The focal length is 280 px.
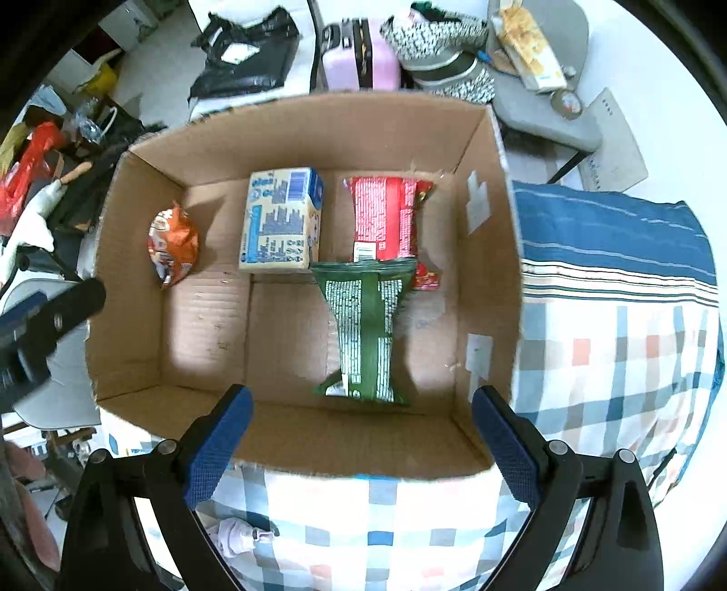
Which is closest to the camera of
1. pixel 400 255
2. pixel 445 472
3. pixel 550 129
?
pixel 445 472

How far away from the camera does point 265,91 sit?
62.9 centimetres

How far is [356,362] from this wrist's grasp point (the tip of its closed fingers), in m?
0.071

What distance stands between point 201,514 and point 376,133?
1.583 ft

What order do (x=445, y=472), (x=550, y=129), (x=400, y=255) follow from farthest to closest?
1. (x=550, y=129)
2. (x=400, y=255)
3. (x=445, y=472)

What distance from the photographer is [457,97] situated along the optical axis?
623mm

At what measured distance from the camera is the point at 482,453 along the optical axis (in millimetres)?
163

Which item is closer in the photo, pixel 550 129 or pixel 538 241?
pixel 538 241

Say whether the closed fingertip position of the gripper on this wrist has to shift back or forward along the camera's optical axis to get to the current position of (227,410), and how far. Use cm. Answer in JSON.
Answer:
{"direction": "back", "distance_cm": 4.4}

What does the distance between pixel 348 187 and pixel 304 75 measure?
72.8cm

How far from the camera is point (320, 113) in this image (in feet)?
0.594

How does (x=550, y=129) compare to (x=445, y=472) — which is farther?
(x=550, y=129)

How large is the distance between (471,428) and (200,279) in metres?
0.300

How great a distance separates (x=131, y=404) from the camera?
18.9cm

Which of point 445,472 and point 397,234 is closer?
point 445,472

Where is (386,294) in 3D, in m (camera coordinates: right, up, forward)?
(0.020, 0.011, 0.207)

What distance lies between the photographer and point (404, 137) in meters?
0.209

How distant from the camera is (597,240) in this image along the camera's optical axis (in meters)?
0.240

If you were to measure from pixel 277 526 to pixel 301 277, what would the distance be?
11.50 inches

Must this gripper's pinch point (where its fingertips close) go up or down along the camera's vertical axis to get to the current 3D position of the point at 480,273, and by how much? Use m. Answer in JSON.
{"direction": "up", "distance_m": 0.063}

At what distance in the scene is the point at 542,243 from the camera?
0.247 metres

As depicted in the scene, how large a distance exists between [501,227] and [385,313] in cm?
10.2

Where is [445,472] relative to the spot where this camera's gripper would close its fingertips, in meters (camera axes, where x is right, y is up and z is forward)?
(0.051, -0.064, 0.017)

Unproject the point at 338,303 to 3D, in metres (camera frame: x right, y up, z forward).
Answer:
(-0.016, 0.004, 0.208)

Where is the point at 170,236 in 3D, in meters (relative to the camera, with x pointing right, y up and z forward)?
(-0.196, 0.074, 0.234)

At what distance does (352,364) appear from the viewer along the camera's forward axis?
20.1 centimetres

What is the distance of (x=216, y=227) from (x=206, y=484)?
0.911 ft
